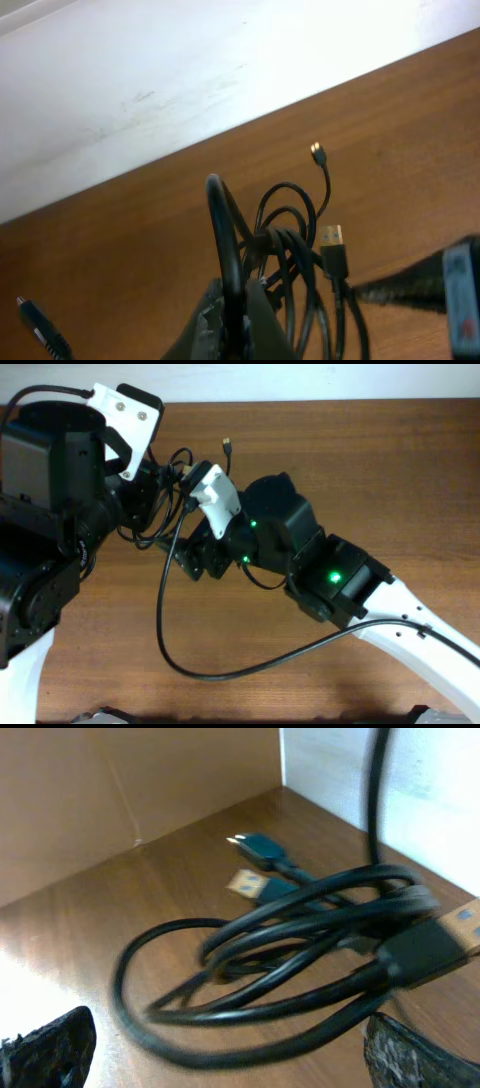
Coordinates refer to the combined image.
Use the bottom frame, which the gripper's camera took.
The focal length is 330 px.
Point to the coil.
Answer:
[295, 952]

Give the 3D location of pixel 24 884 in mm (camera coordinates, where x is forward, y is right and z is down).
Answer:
(700, -476, -52)

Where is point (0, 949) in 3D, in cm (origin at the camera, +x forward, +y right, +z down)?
(61.4, -46.6, 8.1)

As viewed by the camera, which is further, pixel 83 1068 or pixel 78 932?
pixel 78 932

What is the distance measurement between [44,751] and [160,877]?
31.1 centimetres

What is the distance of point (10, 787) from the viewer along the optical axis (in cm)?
58.3

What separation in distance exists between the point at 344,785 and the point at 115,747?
481 mm

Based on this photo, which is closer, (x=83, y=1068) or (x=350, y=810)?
(x=83, y=1068)

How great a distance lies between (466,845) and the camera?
527 millimetres

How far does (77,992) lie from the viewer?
52.2 cm

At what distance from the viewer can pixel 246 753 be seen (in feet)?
2.620

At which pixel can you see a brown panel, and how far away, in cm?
[66,799], 64.4 cm

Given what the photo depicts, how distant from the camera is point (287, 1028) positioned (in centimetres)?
43.6

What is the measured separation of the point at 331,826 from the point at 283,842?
0.119m

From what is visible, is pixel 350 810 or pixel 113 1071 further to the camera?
pixel 350 810

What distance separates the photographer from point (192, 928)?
22.93 inches

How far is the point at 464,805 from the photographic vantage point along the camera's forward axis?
0.500 meters

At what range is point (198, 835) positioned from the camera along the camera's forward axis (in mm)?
786

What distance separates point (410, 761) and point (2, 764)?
27.75 inches
